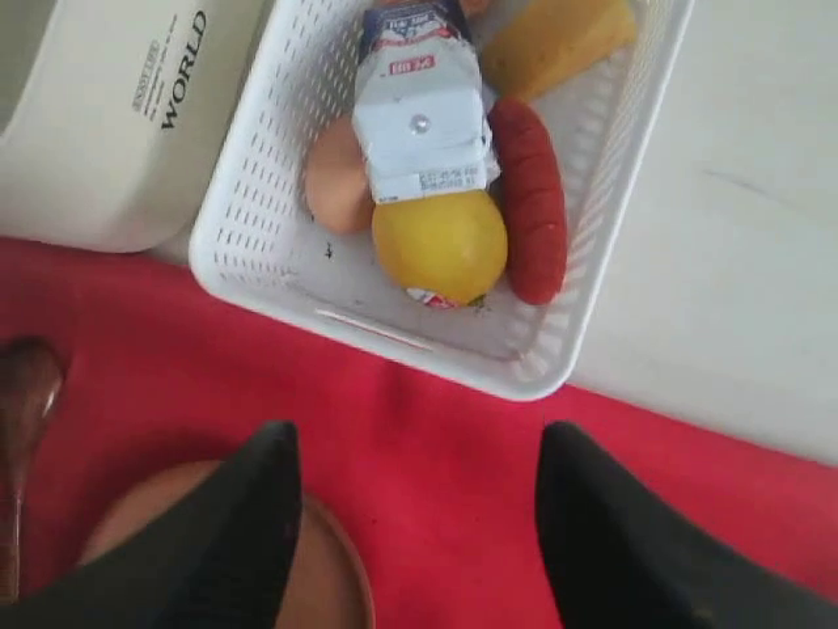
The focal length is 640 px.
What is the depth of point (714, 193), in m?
0.302
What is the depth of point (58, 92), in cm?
20.7
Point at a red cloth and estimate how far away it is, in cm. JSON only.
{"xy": [423, 461], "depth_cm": 30.2}
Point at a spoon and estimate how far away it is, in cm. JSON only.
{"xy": [30, 367], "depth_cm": 32.9}
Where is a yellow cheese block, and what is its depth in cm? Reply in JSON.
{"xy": [554, 39], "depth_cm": 28.4}
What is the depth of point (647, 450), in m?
0.286
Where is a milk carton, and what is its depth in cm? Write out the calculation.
Position in the image: (423, 131)
Edges: (353, 112), (481, 88)
Size in the image = √((481 - 353)² + (112 - 88)²) = 130 px
True size ≈ 4.5 cm
Distance from the camera = focal length × true size / size in the image = 640 × 4.5 / 130 = 22.2 cm
